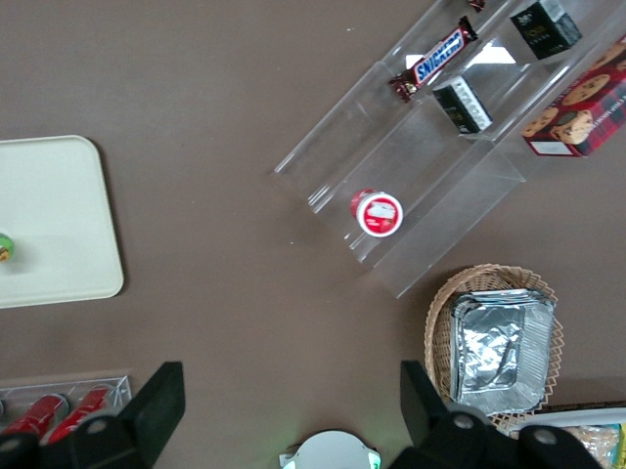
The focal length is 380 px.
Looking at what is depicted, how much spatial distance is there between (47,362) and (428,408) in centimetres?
76.8

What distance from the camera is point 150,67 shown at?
569mm

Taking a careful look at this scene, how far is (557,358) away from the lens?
693 mm

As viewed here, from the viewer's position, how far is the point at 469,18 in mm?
578

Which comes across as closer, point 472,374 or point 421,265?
point 421,265

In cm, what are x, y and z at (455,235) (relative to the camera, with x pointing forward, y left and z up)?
(51.9, -19.0, -0.1)

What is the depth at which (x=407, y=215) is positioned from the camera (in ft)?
1.987

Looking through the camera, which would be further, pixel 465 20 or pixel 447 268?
pixel 447 268

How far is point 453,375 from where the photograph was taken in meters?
0.628

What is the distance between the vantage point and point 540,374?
636mm

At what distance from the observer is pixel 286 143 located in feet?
1.985

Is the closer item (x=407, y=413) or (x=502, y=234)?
(x=407, y=413)

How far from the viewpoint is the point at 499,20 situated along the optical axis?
22.44 inches

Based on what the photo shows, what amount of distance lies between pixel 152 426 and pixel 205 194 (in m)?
0.534

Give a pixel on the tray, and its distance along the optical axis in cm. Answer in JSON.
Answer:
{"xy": [49, 225], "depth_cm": 60.6}

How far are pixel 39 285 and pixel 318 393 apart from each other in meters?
0.518

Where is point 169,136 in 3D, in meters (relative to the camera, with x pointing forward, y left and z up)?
(0.591, 0.233, 0.156)

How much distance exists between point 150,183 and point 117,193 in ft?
0.181
